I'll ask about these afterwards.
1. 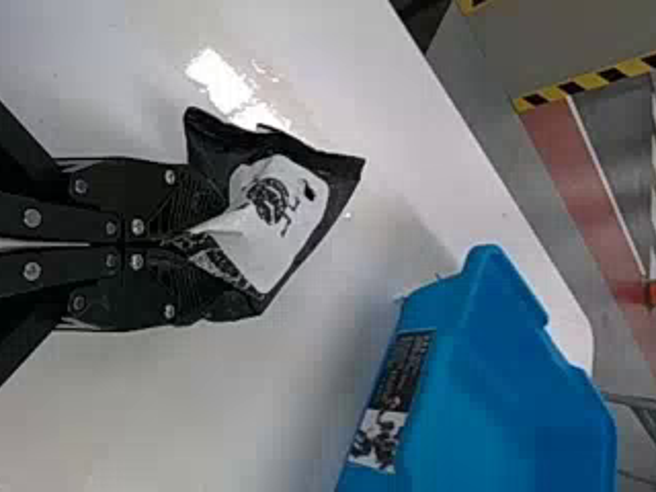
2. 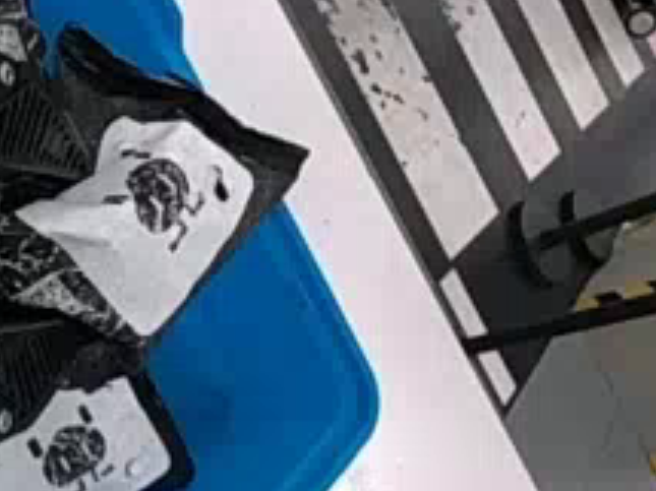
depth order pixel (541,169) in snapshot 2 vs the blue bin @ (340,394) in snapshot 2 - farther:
pixel (541,169) in snapshot 2
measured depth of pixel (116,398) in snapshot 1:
20 cm
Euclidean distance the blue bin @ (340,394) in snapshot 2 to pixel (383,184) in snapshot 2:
154 cm
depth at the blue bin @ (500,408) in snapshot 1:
42 cm
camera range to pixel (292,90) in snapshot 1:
29 cm
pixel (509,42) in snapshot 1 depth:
210 cm
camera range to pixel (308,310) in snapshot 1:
28 cm
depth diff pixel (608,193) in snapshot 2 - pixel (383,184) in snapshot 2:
123 cm
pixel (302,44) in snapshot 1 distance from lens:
30 cm
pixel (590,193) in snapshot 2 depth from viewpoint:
286 cm
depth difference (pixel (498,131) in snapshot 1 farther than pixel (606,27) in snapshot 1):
37 cm
